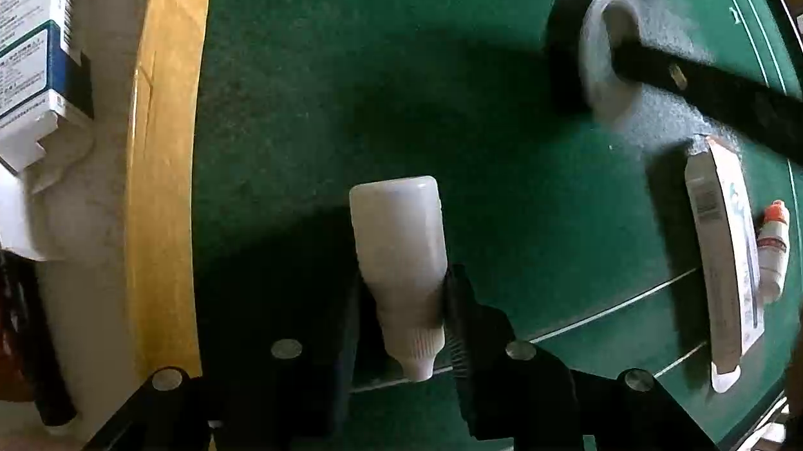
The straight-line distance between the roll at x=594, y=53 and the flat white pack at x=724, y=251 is 0.128 m.
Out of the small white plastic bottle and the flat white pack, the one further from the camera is the flat white pack.
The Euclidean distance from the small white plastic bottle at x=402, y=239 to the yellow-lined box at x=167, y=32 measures 0.091 m.
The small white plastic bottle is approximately 0.023 m in width.
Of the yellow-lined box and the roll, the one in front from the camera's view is the yellow-lined box.
